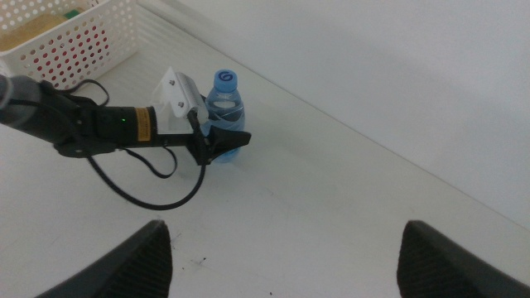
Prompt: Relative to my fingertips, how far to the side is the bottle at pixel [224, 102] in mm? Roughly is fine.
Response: left 64 mm

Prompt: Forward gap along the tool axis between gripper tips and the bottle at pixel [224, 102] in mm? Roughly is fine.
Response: around 397 mm

